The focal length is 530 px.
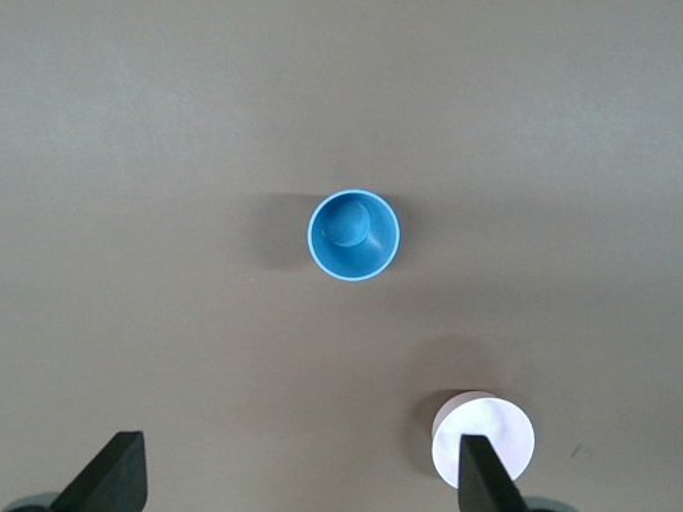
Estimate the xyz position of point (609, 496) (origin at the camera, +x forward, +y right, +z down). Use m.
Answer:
(0.674, 0.343, 0.308)

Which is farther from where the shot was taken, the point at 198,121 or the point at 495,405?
the point at 495,405

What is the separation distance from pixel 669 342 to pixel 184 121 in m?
0.619

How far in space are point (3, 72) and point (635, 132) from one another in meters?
0.672

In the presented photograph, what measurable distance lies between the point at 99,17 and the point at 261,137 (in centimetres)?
19.7

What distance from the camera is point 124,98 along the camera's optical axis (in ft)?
1.785

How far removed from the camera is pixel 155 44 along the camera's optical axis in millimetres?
538

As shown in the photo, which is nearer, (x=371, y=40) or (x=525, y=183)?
(x=371, y=40)

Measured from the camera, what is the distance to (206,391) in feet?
1.988

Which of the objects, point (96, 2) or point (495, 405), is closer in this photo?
point (96, 2)

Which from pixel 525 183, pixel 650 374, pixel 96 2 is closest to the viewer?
pixel 96 2

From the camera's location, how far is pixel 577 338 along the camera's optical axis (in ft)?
2.074

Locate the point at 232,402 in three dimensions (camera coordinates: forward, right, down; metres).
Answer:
(0.611, -0.126, 0.170)

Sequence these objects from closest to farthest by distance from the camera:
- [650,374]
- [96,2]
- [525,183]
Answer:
[96,2], [525,183], [650,374]

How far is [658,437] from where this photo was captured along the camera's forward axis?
2.181ft

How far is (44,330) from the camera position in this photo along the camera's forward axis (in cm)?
57.8

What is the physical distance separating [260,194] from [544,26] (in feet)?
1.149

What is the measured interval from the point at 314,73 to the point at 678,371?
561 mm

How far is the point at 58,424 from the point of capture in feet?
1.961

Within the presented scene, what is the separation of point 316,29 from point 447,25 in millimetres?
136

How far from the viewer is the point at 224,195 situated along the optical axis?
570mm

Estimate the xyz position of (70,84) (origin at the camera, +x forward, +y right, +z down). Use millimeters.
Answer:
(537, -275, -174)

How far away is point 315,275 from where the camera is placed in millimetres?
594
